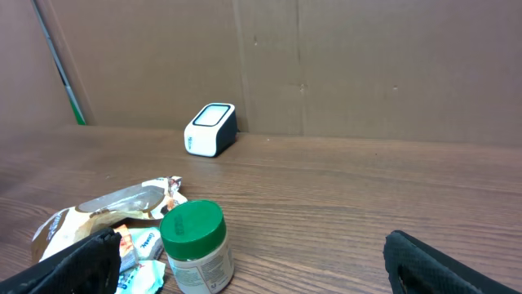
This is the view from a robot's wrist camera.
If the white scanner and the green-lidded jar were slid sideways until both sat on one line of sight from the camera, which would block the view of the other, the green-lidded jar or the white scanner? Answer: the green-lidded jar
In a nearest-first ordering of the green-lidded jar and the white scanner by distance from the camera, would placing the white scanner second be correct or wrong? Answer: correct
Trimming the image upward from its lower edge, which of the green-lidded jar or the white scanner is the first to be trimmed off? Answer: the green-lidded jar
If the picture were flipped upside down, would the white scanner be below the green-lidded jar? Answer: yes
